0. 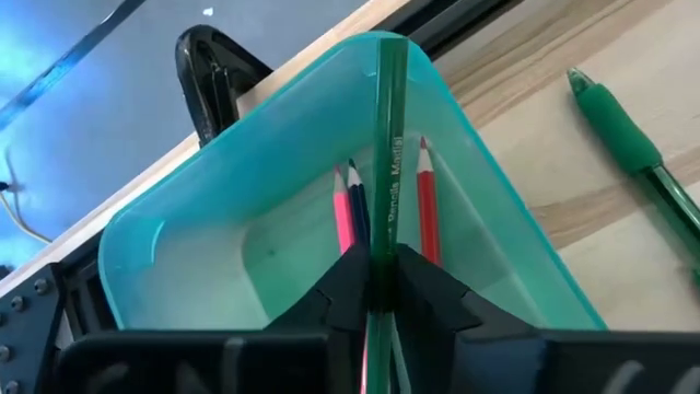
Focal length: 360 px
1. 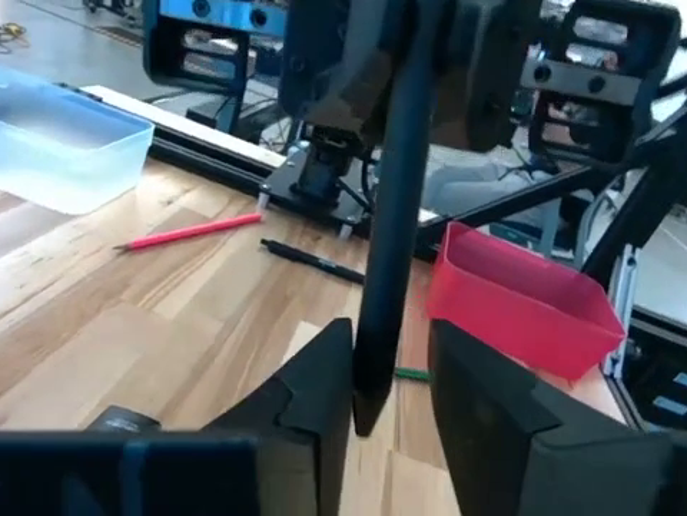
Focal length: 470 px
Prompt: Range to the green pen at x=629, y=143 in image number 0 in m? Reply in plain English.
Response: The green pen at x=629, y=143 in image number 0 sits about 0.128 metres away.

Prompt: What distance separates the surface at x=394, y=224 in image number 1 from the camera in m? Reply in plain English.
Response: I'd estimate 0.096 metres.

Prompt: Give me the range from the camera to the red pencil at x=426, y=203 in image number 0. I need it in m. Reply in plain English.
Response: The camera is 0.151 metres from the red pencil at x=426, y=203 in image number 0.

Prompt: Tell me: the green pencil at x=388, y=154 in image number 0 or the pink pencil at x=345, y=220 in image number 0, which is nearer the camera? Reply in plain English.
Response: I'd say the green pencil.

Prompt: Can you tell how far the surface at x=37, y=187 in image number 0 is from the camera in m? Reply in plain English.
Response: Somewhere near 1.409 metres.

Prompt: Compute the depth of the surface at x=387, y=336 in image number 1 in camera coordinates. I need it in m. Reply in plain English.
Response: Roughly 0.098 metres from the viewpoint.

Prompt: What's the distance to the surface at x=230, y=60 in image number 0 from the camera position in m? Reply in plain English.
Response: It's about 0.169 metres away.

